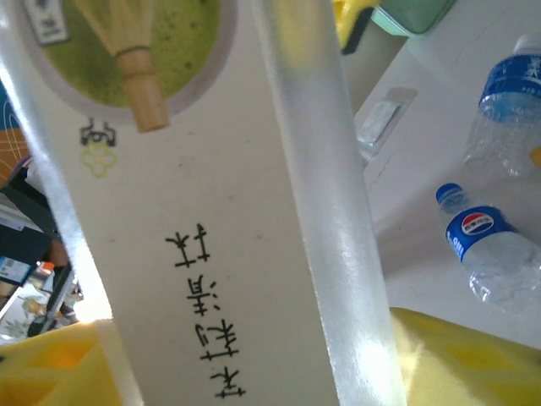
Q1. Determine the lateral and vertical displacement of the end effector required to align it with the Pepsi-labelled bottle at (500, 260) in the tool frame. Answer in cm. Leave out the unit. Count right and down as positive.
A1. 19.3, 9.5

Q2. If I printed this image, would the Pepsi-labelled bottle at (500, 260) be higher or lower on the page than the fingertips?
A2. higher

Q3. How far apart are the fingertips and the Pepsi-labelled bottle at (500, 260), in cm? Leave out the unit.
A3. 26.8

